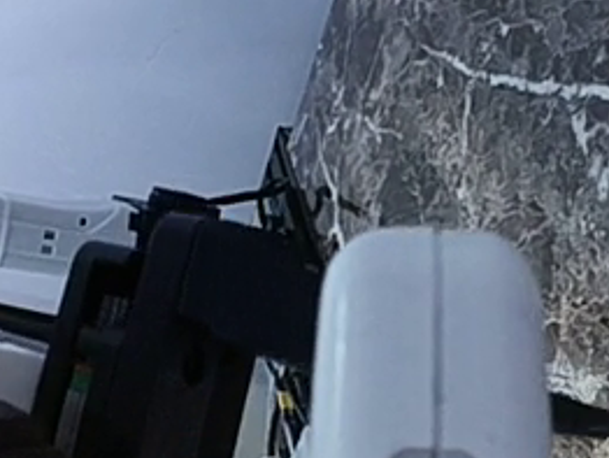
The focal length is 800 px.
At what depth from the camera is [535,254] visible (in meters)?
0.309

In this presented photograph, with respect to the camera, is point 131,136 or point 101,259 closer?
point 101,259

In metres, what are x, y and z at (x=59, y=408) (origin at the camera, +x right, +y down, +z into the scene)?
(-0.044, 0.033, 0.138)

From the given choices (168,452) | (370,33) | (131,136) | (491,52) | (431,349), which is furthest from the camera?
(131,136)

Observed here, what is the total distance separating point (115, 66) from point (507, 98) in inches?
19.66

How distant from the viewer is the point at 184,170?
81.8cm

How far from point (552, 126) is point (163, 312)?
221mm

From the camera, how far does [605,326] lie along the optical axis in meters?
0.257

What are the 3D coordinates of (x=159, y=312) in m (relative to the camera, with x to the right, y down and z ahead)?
(-0.025, 0.015, 0.137)

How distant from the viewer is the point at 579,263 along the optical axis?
0.277 meters

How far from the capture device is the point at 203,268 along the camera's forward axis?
0.137m

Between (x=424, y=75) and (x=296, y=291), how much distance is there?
0.346 metres

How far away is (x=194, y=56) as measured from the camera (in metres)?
0.761

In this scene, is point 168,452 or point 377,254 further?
point 168,452

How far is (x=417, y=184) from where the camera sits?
1.437 feet

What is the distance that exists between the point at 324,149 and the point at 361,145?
0.093 m

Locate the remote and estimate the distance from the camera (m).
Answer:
(426, 354), 0.056 m

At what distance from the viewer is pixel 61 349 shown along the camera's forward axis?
142mm
